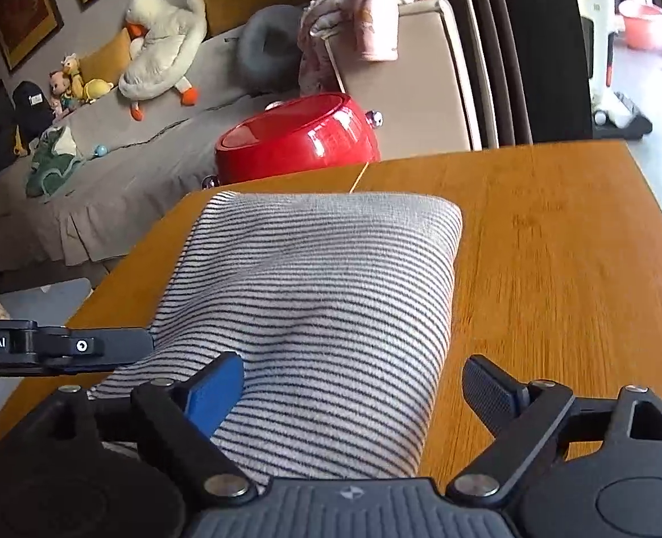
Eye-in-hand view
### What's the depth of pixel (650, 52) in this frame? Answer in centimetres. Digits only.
204.1

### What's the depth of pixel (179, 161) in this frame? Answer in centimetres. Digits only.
105.7

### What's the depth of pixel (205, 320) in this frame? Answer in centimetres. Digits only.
17.2

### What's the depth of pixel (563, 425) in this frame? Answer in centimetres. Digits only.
7.7

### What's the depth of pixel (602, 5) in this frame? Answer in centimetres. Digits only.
106.1

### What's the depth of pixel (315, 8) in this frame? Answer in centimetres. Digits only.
73.8

